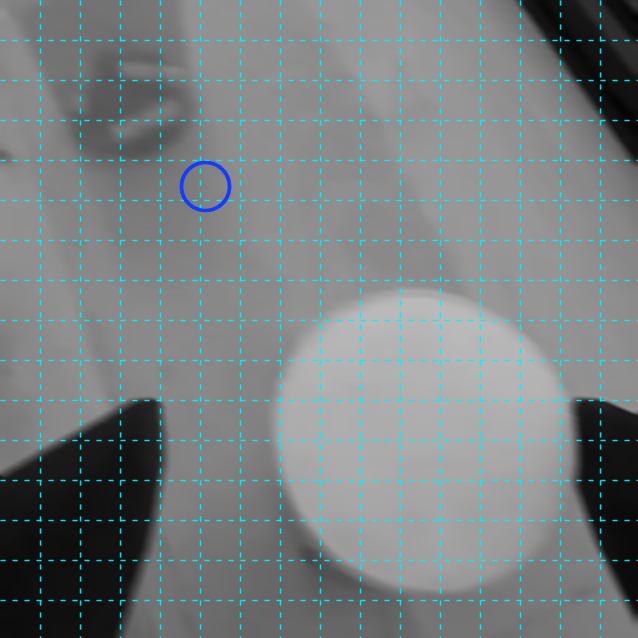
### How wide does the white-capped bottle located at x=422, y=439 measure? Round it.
4 cm

